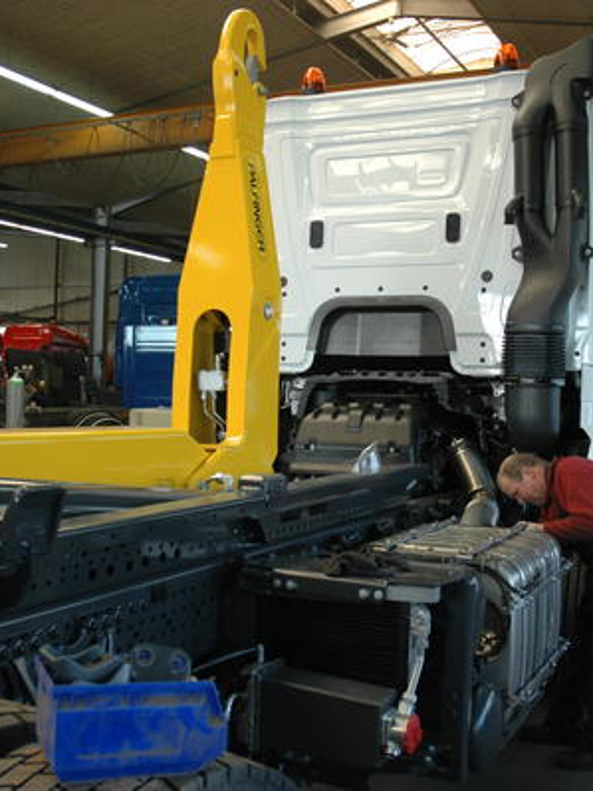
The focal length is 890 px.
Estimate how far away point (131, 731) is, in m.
1.23
